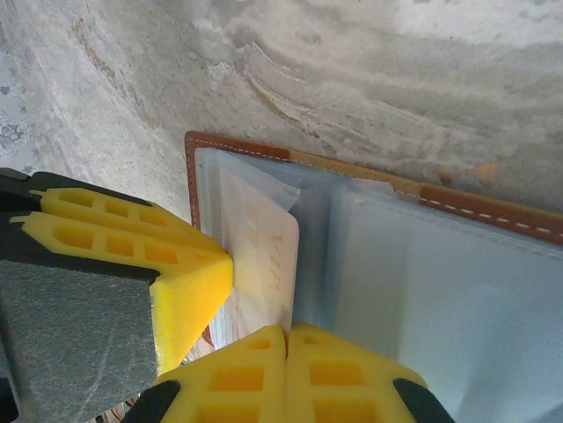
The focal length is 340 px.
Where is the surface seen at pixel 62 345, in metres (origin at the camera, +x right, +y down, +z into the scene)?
(-0.054, 0.033, 0.084)

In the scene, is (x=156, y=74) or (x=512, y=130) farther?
(x=156, y=74)

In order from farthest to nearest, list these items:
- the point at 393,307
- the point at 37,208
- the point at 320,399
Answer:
the point at 37,208, the point at 393,307, the point at 320,399

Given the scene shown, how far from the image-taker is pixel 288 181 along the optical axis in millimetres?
93

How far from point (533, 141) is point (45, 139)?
19.56 inches

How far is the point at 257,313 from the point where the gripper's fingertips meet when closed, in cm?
1.9

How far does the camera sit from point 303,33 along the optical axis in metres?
0.09

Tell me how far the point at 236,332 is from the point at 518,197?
10.8 cm

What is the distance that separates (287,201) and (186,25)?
0.09 metres

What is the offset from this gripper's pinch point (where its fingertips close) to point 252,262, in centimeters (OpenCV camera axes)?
(-1.0, -2.0, 1.3)

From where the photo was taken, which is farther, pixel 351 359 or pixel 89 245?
pixel 89 245

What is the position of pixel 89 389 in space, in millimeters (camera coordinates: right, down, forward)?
(-52, 48, 92)

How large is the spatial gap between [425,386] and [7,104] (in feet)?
2.06

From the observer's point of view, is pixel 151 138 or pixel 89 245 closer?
pixel 89 245

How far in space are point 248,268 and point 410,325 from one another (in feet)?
0.17

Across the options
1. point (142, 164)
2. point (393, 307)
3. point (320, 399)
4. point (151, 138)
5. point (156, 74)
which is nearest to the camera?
point (320, 399)

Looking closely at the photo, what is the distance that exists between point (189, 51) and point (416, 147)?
0.317 ft

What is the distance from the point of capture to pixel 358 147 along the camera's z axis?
0.09m

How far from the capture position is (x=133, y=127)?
0.19 meters

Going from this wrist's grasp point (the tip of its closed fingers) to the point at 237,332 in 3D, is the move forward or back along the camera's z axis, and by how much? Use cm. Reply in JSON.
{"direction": "forward", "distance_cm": 4.2}

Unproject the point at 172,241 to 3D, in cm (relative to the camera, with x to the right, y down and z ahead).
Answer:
(-3.7, 1.0, 11.6)

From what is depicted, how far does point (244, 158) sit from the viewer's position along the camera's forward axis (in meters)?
0.12

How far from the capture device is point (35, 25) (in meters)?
0.30

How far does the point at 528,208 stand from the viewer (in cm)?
6.1

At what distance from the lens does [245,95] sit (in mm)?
112

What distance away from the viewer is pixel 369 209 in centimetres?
7.9

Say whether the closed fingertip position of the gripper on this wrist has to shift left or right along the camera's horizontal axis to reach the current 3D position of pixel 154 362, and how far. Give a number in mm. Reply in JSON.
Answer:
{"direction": "left", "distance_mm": 38}
